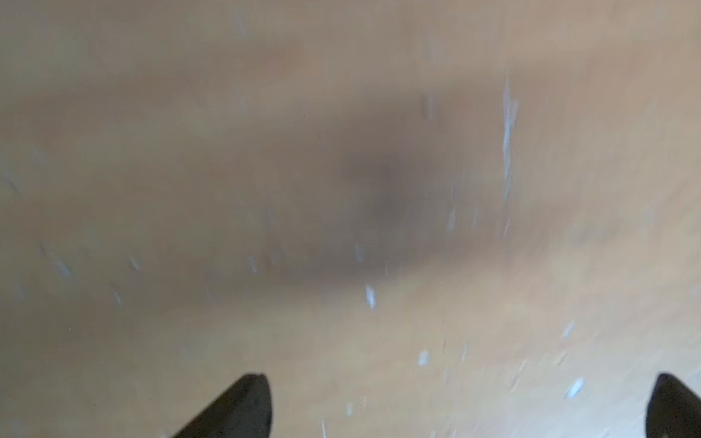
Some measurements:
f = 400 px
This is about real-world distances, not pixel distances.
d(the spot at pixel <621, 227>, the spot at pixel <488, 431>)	11.2 cm
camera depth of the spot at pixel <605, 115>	17.8 cm
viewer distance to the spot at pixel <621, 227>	17.5 cm
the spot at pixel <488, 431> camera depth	19.0 cm
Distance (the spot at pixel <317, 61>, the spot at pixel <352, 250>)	9.8 cm
